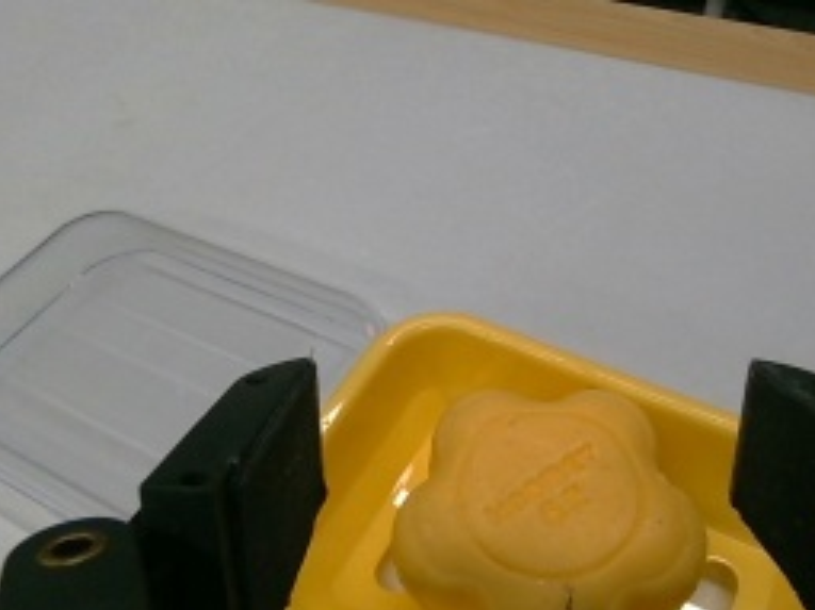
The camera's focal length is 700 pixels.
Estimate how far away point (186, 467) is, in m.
0.07
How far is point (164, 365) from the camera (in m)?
0.23
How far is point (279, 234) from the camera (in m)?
0.26
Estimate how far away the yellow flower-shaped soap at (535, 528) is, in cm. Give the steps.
True size ≈ 5.6 cm
Endpoints: (413, 593), (653, 466)
Size in pixels = √((653 − 413)² + (593 − 466)²) = 272 px
Distance = focal length × true size ÷ size in pixels = 700 × 5.6 ÷ 272 = 14.4 cm
